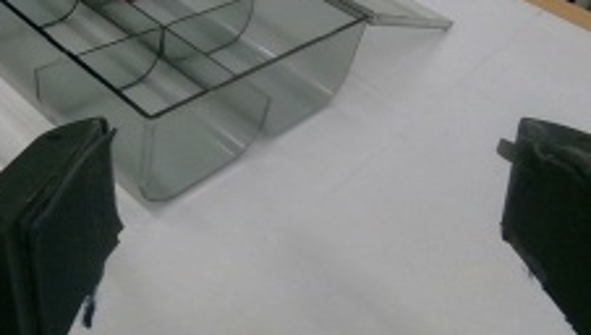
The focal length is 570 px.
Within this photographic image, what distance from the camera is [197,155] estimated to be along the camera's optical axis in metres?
0.198

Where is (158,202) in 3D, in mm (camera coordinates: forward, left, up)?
(201, 49, -12)

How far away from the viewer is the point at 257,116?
21.7cm

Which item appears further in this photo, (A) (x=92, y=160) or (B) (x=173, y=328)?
(B) (x=173, y=328)

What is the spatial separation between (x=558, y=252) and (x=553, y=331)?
128 millimetres

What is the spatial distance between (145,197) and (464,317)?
11.5 centimetres

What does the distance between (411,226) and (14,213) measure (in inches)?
6.92

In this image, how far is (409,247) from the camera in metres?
0.215

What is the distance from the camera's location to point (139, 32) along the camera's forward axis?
0.756 ft

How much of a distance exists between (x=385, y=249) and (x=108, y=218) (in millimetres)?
134

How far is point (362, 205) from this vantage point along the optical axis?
0.738 ft

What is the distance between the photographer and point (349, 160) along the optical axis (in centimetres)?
24.2

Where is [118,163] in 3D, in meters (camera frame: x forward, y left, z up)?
(0.191, 0.060, 0.001)

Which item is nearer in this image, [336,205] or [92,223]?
[92,223]

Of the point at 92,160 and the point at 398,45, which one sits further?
the point at 398,45

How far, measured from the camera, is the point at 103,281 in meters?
0.174

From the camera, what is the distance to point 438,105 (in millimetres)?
290

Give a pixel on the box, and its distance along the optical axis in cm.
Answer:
(116,19), 25.3 cm
